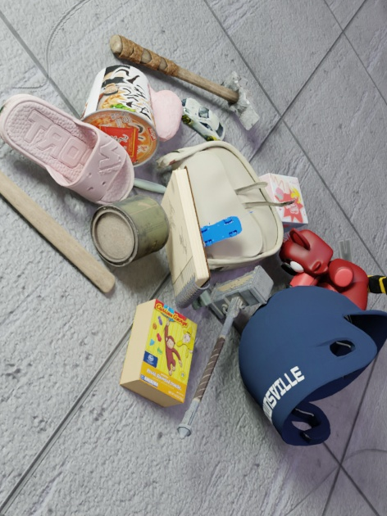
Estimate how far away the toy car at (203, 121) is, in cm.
135.3
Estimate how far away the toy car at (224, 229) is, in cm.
120.9
